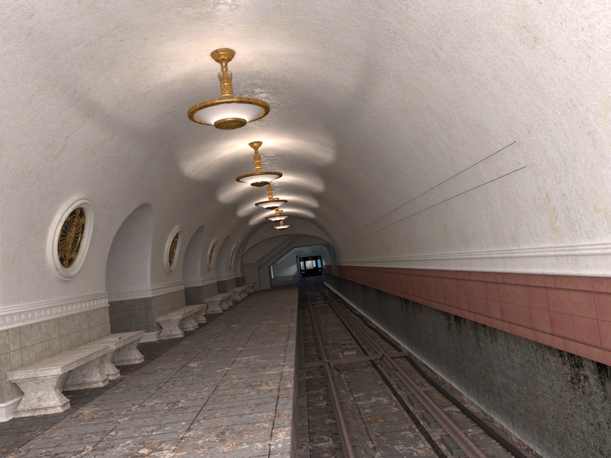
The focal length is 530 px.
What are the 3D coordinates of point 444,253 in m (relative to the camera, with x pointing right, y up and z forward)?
(2.10, -0.37, 7.99)

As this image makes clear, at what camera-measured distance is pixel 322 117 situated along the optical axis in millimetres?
8893

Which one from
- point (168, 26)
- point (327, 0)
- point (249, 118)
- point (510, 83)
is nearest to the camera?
point (510, 83)

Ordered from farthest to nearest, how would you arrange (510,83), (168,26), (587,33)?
(168,26) > (510,83) > (587,33)

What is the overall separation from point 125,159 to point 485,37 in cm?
585

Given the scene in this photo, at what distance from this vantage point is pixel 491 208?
229 inches

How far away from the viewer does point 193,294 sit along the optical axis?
58.3 ft

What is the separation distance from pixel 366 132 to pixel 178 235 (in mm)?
7052

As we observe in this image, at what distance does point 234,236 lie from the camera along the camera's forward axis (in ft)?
79.3

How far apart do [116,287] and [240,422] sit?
805 centimetres

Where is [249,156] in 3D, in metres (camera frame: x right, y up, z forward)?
(-1.34, 1.73, 12.59)

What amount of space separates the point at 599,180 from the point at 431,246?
5068 millimetres

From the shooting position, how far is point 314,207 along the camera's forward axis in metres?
22.3

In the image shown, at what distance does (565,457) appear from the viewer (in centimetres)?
508

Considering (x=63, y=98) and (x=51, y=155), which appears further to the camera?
(x=51, y=155)

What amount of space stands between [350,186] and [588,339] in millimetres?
9319

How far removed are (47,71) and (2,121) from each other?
649 mm

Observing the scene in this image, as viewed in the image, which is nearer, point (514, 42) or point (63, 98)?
point (514, 42)

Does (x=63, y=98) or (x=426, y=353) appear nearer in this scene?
(x=63, y=98)

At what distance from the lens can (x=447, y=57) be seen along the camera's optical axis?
15.8 feet

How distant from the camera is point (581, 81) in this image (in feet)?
11.5

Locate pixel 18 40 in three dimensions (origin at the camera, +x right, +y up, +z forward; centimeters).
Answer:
(-246, 162, 454)

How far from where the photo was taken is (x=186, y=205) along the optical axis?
1320 centimetres
